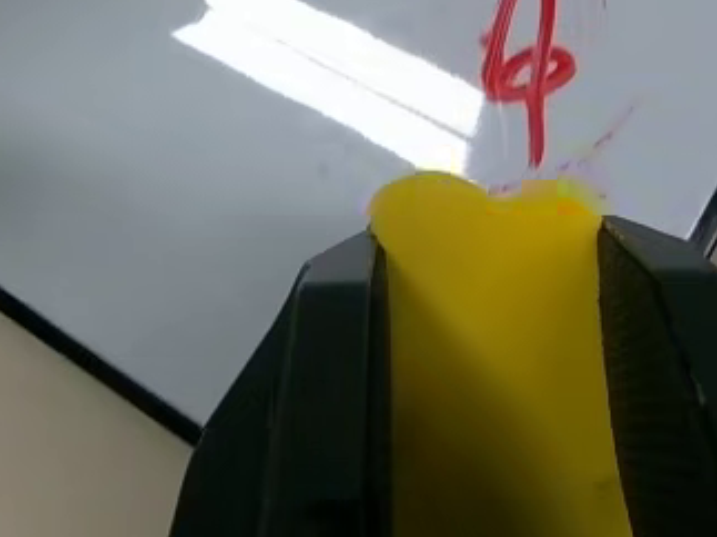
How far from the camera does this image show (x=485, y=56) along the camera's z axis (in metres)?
0.15

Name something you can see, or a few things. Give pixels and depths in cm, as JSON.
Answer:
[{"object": "eraser", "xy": [505, 382], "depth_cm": 9.3}]

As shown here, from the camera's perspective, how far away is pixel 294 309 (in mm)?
80

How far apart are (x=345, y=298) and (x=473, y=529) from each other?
0.03 meters

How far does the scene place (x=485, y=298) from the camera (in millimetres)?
95

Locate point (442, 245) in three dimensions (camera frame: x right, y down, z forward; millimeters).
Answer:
(9, -3, 96)

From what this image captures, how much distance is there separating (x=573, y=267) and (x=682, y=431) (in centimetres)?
3.1

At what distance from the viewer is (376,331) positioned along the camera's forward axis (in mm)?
81

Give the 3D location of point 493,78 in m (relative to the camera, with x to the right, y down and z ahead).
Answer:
(0.024, -0.033, 0.151)

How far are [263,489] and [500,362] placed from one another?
0.04m

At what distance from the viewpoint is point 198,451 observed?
6.9 cm

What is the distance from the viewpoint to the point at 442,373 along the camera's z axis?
94mm

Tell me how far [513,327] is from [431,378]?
0.01 metres

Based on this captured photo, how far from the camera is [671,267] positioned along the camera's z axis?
0.08 metres

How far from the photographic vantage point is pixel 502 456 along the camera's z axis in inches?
3.61

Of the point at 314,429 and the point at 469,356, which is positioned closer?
the point at 314,429
